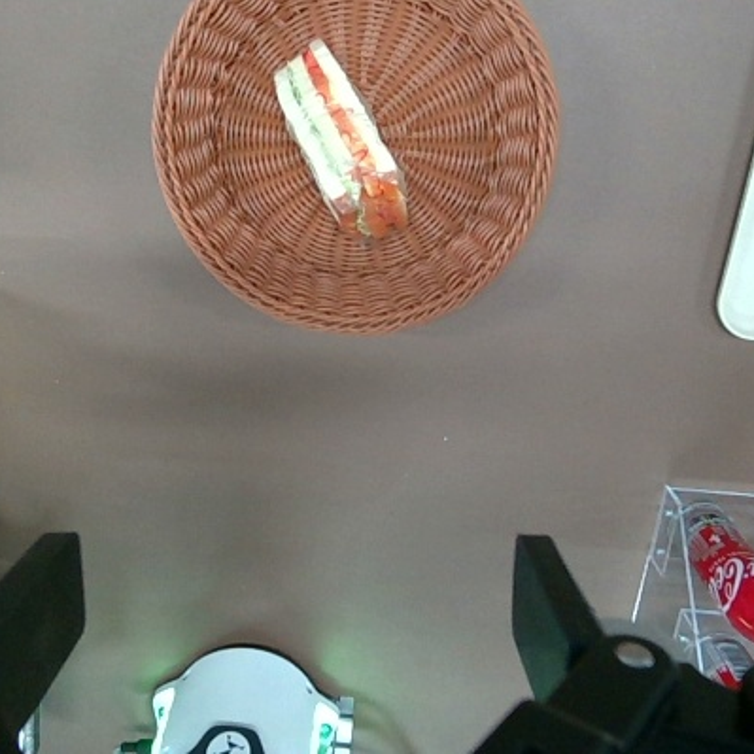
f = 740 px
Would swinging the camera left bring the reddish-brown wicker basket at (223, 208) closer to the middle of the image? Yes.
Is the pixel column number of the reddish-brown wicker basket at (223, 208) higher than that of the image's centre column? No.
